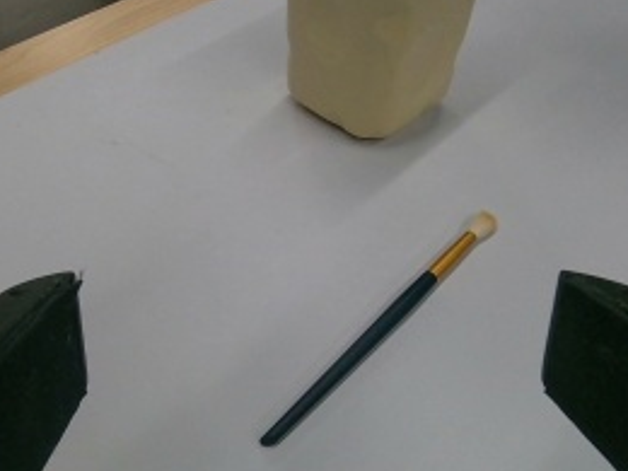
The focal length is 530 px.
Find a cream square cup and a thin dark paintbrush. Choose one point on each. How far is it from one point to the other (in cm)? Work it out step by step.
Cream square cup: pixel (375, 39), depth ~ 25.5 cm
Thin dark paintbrush: pixel (375, 332), depth ~ 22.8 cm
Difference in the image plane ~ 13.9 cm
Depth difference = 25.5 - 22.8 = 2.7 cm
Distance = sqrt(difference in the image plane**2 + depth difference**2) = sqrt(13.9**2 + 2.7**2) = 14.2 cm
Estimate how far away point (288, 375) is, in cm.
21.9
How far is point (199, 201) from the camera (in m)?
0.284
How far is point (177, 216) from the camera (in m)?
0.277
